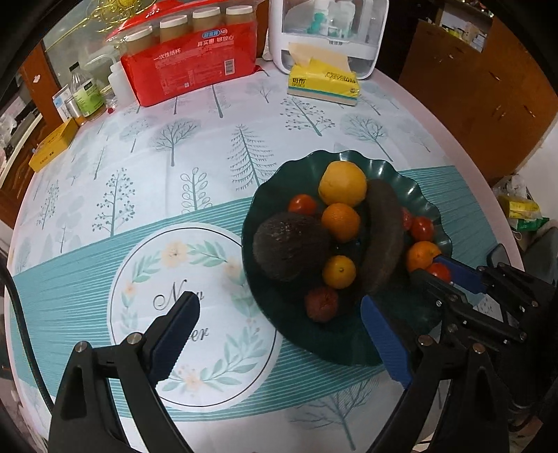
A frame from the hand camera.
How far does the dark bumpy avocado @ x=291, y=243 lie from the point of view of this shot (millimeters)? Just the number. 162
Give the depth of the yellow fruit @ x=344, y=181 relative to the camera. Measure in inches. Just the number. 7.9
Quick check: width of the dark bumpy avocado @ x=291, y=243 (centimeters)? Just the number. 6.4
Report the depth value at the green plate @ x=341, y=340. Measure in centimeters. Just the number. 17.0
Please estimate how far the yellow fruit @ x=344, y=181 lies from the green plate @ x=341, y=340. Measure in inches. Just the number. 6.0
